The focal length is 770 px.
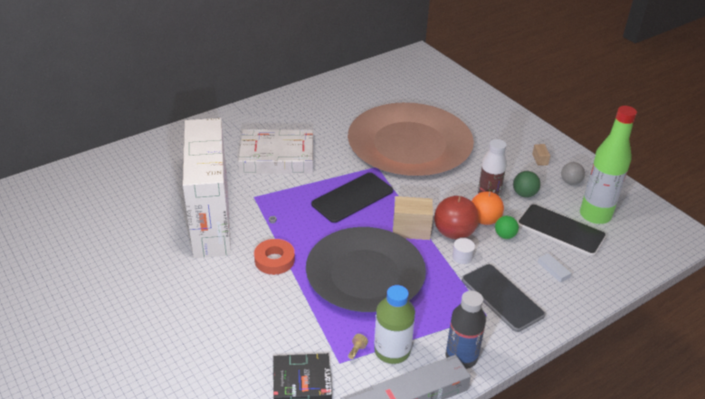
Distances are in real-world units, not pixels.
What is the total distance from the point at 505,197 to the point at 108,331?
76.7cm

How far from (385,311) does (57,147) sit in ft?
2.626

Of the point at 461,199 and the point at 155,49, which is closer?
the point at 461,199

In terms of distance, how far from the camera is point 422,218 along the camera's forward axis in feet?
4.447

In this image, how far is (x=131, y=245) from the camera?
1.356 metres

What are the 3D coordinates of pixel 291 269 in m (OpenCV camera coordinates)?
(-0.104, 0.120, 1.321)

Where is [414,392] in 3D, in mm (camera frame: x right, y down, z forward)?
(89, 274, 1092)

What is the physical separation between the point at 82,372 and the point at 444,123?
2.940ft

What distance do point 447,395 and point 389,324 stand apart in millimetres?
135

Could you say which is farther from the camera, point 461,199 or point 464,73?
point 464,73

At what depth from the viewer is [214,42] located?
160.1cm

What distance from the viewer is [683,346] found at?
2.024m

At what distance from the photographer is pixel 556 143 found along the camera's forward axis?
5.348 ft

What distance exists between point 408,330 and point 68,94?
2.687 feet

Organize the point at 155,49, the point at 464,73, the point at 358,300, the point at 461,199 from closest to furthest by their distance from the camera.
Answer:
1. the point at 358,300
2. the point at 461,199
3. the point at 155,49
4. the point at 464,73

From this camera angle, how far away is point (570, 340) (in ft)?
4.007

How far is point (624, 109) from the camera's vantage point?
4.303 ft

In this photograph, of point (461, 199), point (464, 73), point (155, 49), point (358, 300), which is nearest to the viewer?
point (358, 300)

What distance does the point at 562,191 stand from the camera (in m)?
1.507

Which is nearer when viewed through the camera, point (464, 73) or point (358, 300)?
point (358, 300)

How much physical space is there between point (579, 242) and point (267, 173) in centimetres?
60.7

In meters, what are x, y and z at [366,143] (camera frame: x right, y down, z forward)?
(0.028, -0.116, 1.594)

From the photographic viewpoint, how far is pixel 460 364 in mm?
1133
